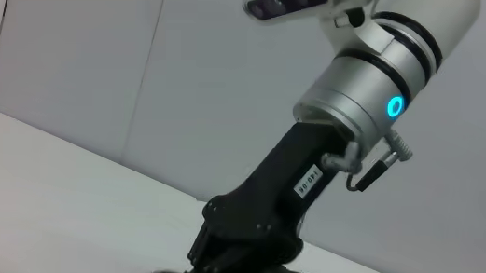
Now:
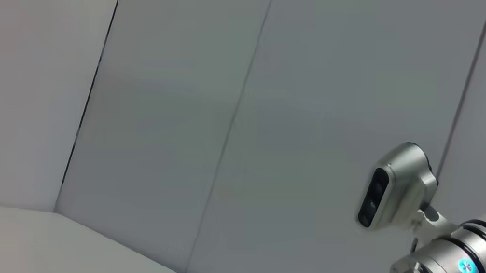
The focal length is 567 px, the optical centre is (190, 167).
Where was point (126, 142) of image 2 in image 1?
[54, 30]
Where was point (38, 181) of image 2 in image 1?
out of view
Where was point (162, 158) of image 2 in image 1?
[93, 46]
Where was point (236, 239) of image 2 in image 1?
[169, 126]
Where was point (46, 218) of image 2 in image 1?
out of view
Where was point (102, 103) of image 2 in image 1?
out of view
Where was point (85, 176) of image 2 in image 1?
[14, 67]
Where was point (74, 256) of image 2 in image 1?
[5, 146]
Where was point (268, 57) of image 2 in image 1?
out of view
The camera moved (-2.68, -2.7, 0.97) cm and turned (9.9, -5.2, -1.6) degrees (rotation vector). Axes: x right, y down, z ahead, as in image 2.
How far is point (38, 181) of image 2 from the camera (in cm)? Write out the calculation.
In image 1: out of view, so can't triangulate
Estimated depth ≈ 121.3 cm
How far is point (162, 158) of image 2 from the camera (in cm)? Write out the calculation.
In image 1: (93, 46)
Lens distortion: small
Corrected for the turn = (93, 46) rotated by (-9.9, 5.2, 1.6) degrees = (149, 145)
Disparity in x = 149 − 162 = -13 px
Pixels from centre = 149 − 190 = -41 px
Depth = (focal length × move right − pixels from centre × move ahead) ÷ disparity = (567 × (-2.68) − (-41) × 0.97) ÷ (-13) = (-1519.56 − (-39.77)) ÷ (-13) = -1479.79 ÷ (-13) = 113.8 cm
